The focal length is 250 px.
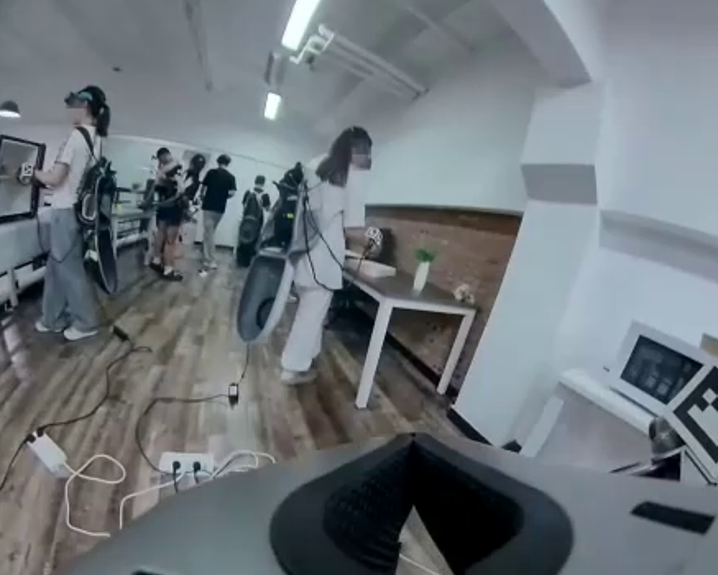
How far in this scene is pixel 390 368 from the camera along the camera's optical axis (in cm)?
202.5

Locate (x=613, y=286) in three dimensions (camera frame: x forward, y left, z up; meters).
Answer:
(0.817, -1.218, 0.039)

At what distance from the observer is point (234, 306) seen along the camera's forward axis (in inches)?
104.54

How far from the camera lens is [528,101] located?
1267 mm

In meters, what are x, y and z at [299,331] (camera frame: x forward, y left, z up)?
(1.399, 0.339, -0.242)

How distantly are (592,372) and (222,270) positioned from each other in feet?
15.410

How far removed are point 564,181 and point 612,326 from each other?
76.6 cm

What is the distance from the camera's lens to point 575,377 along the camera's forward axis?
1.911 ft

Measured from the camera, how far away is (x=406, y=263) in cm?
251.4

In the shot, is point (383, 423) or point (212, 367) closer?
point (383, 423)

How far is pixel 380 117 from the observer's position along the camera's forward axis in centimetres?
336.2

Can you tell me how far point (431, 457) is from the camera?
7.9 centimetres

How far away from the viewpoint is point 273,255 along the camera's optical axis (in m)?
1.216

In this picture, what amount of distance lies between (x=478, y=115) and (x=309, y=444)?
257.3 cm

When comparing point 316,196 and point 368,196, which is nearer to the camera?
point 316,196

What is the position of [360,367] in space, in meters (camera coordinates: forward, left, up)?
(1.971, -0.001, -0.652)

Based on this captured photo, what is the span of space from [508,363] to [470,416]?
1.439ft

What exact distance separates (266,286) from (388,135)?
2.811 m

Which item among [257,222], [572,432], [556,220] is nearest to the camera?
[572,432]

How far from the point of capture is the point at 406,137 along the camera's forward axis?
8.635 feet

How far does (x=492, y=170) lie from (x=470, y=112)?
720mm

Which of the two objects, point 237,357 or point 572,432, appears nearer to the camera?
point 572,432

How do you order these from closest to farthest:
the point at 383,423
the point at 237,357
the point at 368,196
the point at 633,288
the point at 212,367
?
the point at 633,288 < the point at 383,423 < the point at 212,367 < the point at 237,357 < the point at 368,196
